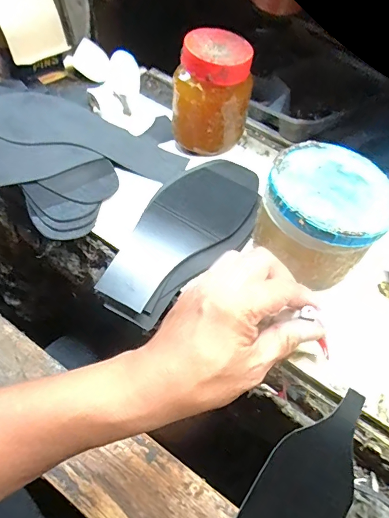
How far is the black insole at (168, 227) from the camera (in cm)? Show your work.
Endpoints: (104, 295), (242, 166)
Physical size ≈ 18.4 cm
Size in pixels = √((242 − 104)² + (295 − 166)²) = 189 px
Focal length ≈ 400 px
Depth = focal length × physical size / size in pixels = 400 × 18.4 / 189 = 38.9 cm
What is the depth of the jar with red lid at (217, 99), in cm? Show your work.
Endpoints: (215, 27), (209, 155)
Physical size ≈ 13.8 cm
Size in pixels = √((215 − 209)² + (155 − 27)²) = 128 px
Depth = focal length × physical size / size in pixels = 400 × 13.8 / 128 = 43.1 cm
